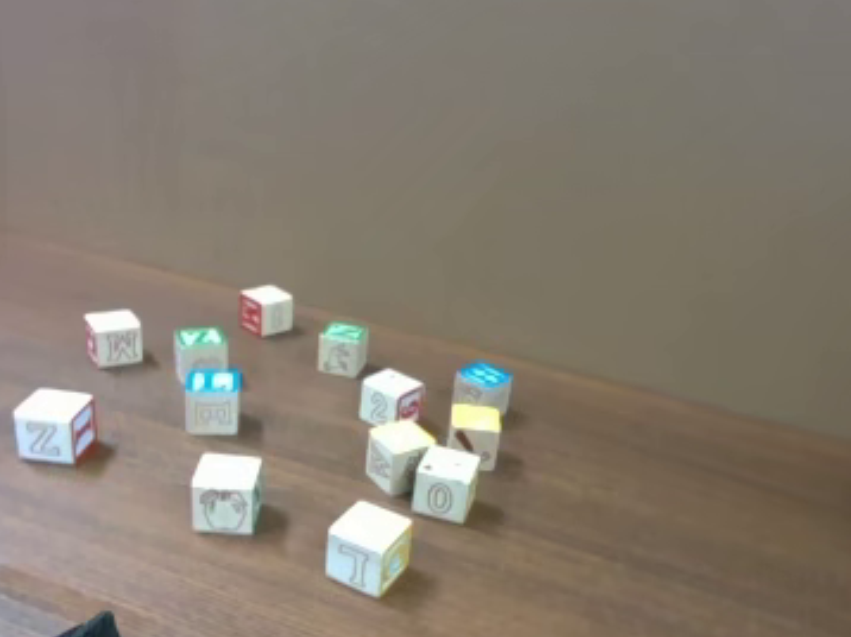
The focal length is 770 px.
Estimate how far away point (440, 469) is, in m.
0.421
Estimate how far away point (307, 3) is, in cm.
58.8
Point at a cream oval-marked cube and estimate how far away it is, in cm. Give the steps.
Location: (364, 552)
Opposite edges: (328, 534), (408, 563)
Apparent size = √((408 - 328)² + (563 - 534)²) = 85 px
Physical size ≈ 4.1 cm
Depth = focal length × physical size / apparent size = 770 × 4.1 / 85 = 37.1 cm
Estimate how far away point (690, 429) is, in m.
0.576
